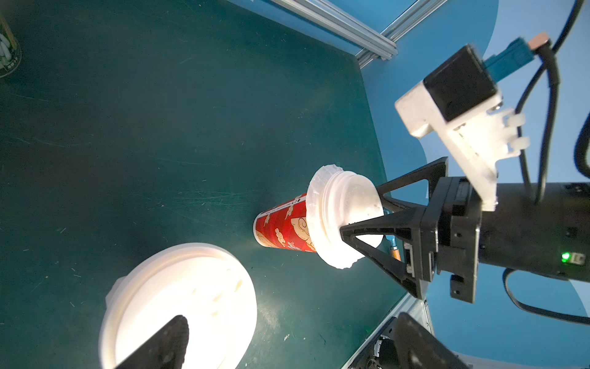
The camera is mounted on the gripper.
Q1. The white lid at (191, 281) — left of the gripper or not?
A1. Yes.

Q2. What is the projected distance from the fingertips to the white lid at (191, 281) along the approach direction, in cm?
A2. 3.1 cm.

